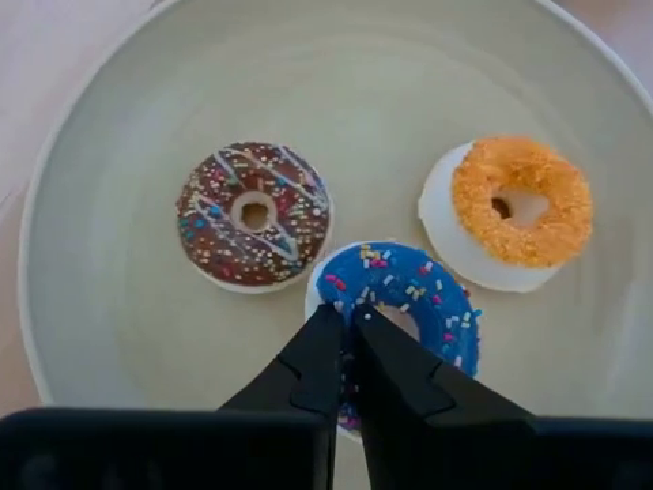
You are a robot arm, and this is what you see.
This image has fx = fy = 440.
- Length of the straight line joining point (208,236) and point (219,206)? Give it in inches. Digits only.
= 0.4
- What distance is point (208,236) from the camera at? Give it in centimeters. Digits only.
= 12.6
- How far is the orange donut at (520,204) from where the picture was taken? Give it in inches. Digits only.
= 5.3
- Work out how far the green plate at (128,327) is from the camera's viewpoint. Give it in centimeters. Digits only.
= 12.7
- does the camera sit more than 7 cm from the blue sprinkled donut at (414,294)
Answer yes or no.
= Yes.
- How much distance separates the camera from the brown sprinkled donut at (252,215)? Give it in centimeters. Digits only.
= 12.9
